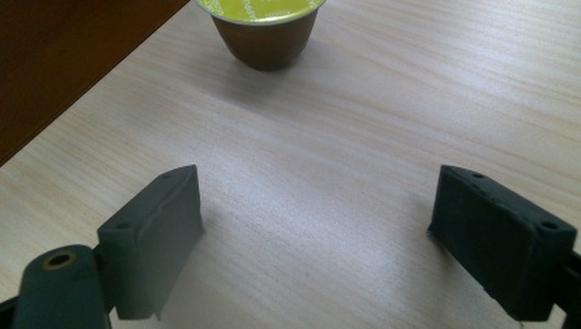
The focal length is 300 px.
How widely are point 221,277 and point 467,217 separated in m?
0.073

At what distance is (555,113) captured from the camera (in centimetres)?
12.4

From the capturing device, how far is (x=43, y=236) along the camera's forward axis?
102 millimetres

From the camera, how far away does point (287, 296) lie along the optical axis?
0.301 ft

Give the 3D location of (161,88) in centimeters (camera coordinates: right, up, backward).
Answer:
(-5.8, 3.4, -13.3)

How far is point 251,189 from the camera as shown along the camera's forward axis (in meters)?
0.109

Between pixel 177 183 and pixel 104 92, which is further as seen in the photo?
pixel 104 92

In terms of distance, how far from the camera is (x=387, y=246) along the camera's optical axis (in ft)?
0.324

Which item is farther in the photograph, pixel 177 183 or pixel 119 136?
pixel 119 136

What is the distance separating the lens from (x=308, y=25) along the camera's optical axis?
113 mm

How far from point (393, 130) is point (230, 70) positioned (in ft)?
0.253

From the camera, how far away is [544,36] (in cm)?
14.7

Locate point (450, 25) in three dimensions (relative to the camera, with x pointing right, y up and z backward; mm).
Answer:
(82, 71, -151)

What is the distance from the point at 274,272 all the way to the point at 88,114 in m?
0.104

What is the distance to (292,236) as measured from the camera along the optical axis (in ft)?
0.330

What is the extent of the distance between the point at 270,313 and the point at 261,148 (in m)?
0.058

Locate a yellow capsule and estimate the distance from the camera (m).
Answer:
(265, 26), 0.102 m

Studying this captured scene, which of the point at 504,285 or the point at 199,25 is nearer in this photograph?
the point at 504,285
